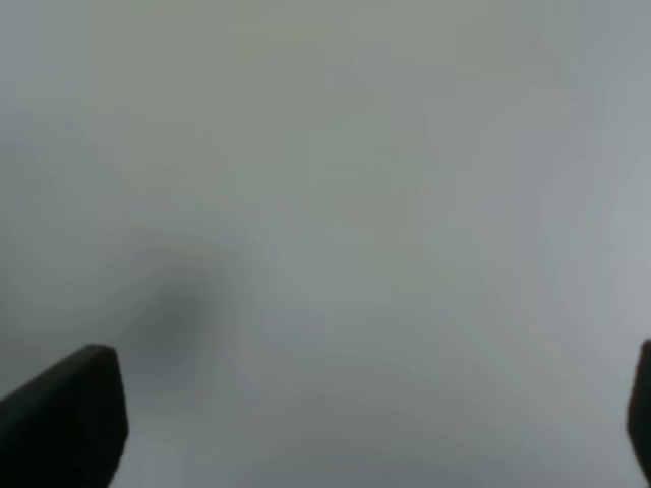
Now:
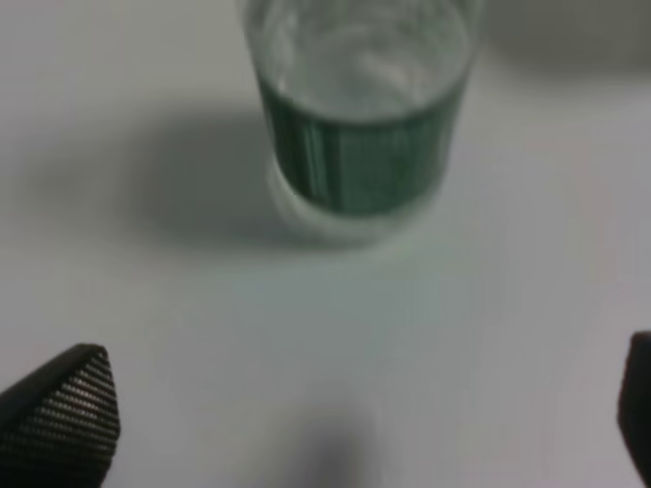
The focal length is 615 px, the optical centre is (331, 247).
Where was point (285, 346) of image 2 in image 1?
[526, 137]
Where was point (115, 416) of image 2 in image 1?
on the gripper
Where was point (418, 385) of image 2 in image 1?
[607, 178]
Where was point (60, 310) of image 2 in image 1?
[391, 88]
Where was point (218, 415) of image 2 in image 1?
[478, 170]
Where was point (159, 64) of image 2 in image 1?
out of view
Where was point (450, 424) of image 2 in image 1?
[621, 204]
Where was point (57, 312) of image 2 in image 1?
[389, 88]
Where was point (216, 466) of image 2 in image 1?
[473, 198]
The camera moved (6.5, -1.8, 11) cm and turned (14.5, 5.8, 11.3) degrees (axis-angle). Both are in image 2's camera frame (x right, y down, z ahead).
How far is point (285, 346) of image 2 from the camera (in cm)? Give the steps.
Same point in image 1: (526, 137)
Lens distortion: small
Corrected for the turn = (526, 137) rotated by (-14.5, -5.8, -11.3) degrees = (447, 265)
Shift in x = 447 - 285 = 162 px
Pixels from centre = 447 - 331 = 116 px
Depth = (focal length · move right - pixels from centre · move ahead) / shift = (615 · 6.5 - 116 · 11) / 162 = (3997.5 - 1276) / 162 = 2721.5 / 162 = 16.8 cm
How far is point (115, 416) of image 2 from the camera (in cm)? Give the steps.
Same point in image 1: it moves with the camera, so can't triangulate
Depth ≈ 12.5 cm
